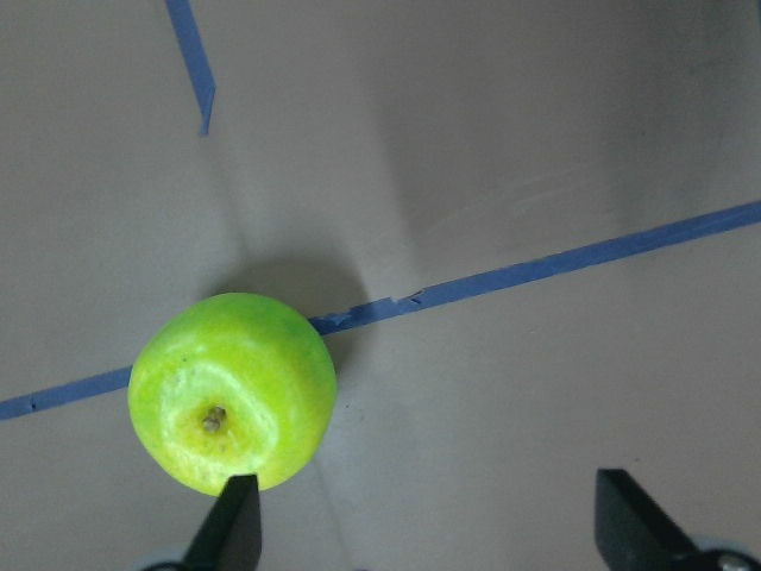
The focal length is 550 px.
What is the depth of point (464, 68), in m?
0.237
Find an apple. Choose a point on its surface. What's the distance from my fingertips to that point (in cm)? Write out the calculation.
Where the fingertips would meet: pixel (423, 484), depth ≈ 16.0 cm
Apple: pixel (231, 393), depth ≈ 21.0 cm
Ahead = object depth - fingertip depth = 21.0 - 16.0 = 5.0 cm
Right of the fingertips ≈ -6.9 cm
Down from the fingertips ≈ -1.7 cm
Straight-line distance = sqrt(ahead^2 + right^2 + down^2) = sqrt(5.0^2 + (-6.9)^2 + (-1.7)^2) = 8.7 cm
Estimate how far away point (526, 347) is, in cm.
26.4
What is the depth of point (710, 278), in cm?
25.4
